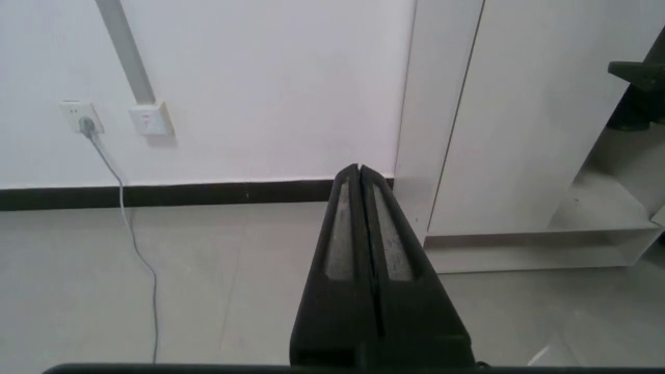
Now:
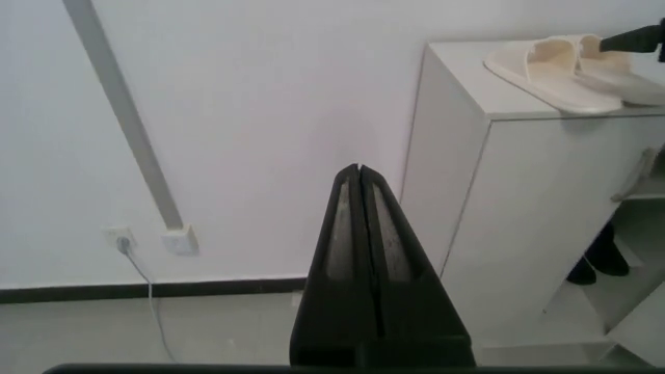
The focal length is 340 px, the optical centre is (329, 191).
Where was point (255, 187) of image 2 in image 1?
[236, 44]
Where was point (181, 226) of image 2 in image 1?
[153, 101]
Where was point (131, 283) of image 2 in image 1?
[100, 185]
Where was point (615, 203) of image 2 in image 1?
out of view
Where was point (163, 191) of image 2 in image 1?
[130, 46]
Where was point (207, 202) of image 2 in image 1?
[181, 65]
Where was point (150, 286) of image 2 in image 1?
[121, 188]
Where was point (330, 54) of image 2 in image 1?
out of view
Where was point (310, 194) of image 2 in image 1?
[300, 57]
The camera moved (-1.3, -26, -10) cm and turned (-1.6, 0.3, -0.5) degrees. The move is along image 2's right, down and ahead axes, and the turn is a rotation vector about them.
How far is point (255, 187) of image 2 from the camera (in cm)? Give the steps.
Match in image 1: (236, 44)
Lens distortion: small
With the camera's turn undone = (236, 44) rotated by (1.6, -0.3, 0.5) degrees = (234, 32)
Parallax in y = 32 − 187 = -155 px
Pixels from centre = 32 − 191 = -159 px
Depth = (focal length × move down − pixels from centre × move ahead) / parallax = (340 × (-26) − (-159) × (-10)) / (-155) = (-8840 − 1590) / (-155) = -10430 / (-155) = 67.3 cm
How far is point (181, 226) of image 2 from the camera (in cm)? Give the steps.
Match in image 1: (153, 101)
Lens distortion: small
With the camera's turn undone = (153, 101) rotated by (1.6, -0.3, 0.5) degrees = (150, 89)
Parallax in y = 89 − 226 = -137 px
Pixels from centre = 89 − 191 = -102 px
Depth = (focal length × move down − pixels from centre × move ahead) / parallax = (340 × (-26) − (-102) × (-10)) / (-137) = (-8840 − 1020) / (-137) = -9860 / (-137) = 72.0 cm
